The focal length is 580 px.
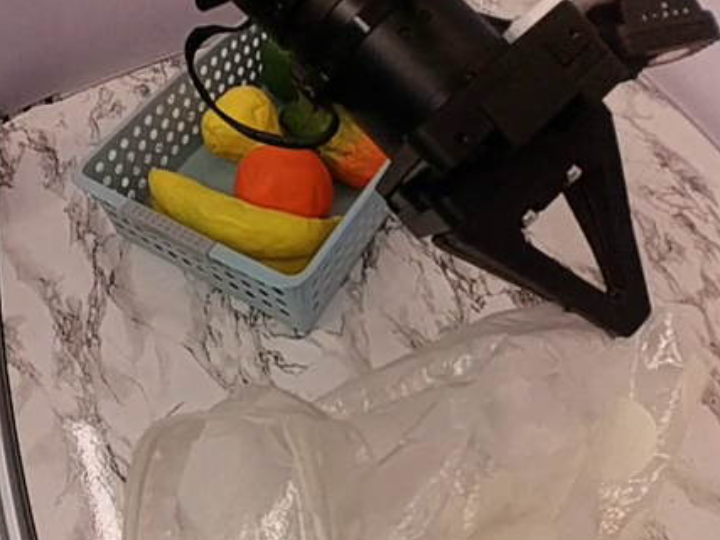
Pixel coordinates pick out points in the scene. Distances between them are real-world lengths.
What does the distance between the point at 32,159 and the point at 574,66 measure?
55.5cm

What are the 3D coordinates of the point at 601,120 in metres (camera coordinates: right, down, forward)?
(0.077, -0.047, 0.170)

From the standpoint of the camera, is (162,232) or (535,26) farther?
(162,232)

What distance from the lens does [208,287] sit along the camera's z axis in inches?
17.27

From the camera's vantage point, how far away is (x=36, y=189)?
0.504 meters

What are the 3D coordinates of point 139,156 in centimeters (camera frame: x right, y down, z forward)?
(-18.2, -9.6, 45.3)

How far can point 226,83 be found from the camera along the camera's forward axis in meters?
0.521

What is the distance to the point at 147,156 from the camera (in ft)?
1.510

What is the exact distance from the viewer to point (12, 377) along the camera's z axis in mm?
393

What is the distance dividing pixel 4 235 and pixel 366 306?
346 mm

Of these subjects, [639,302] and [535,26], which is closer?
[535,26]

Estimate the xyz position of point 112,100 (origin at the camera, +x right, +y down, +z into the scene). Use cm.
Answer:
(-26.8, -18.8, 57.9)

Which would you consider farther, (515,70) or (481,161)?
(481,161)

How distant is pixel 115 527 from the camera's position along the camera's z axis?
1.095 ft

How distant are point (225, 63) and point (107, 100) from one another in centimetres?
16.8

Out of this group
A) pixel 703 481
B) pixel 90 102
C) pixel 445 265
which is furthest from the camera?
pixel 90 102

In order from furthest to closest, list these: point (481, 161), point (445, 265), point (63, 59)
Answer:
point (63, 59)
point (445, 265)
point (481, 161)

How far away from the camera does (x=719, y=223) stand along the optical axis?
0.477 m

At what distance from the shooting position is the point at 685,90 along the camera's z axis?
574mm

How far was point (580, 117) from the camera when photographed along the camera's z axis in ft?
0.547

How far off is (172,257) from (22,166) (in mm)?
247

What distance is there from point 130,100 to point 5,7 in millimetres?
205

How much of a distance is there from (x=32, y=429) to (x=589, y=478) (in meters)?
0.372
